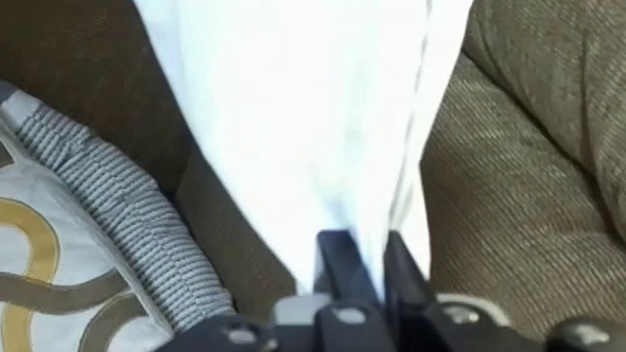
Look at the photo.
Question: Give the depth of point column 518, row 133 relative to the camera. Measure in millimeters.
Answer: Estimated at 506 millimeters.

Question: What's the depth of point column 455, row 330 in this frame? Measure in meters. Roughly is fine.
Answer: Somewhere near 0.13 meters.

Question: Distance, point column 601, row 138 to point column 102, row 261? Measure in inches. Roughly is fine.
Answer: 14 inches

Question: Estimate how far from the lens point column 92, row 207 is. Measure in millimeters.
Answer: Point column 92, row 207 sits about 702 millimeters away.

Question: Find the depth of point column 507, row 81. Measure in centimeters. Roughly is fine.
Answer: The depth is 51 centimeters.

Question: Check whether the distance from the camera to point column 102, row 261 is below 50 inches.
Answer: Yes.

